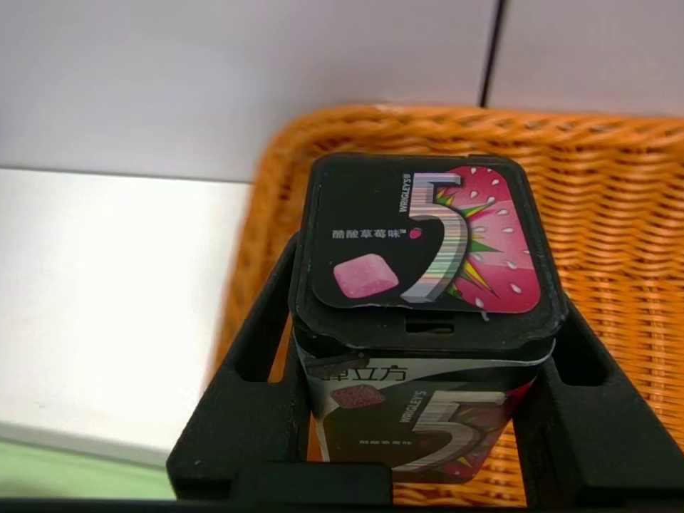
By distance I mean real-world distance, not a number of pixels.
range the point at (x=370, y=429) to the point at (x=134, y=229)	248mm
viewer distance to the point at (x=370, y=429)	103mm
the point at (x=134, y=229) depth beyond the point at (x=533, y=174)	105mm
